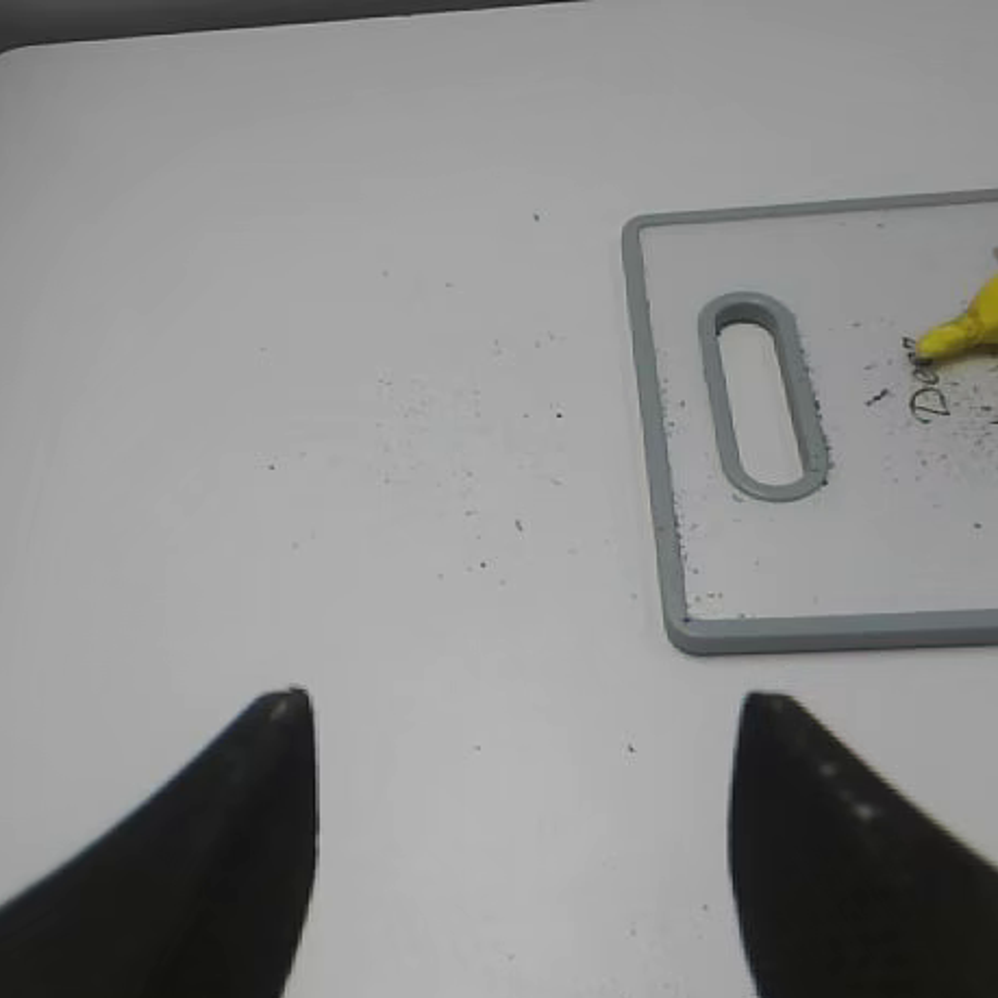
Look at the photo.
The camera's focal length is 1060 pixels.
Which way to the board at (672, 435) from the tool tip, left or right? right
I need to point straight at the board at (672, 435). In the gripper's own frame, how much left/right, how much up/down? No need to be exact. 2 inches to the right; 2 inches down
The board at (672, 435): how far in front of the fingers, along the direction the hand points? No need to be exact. 12 inches
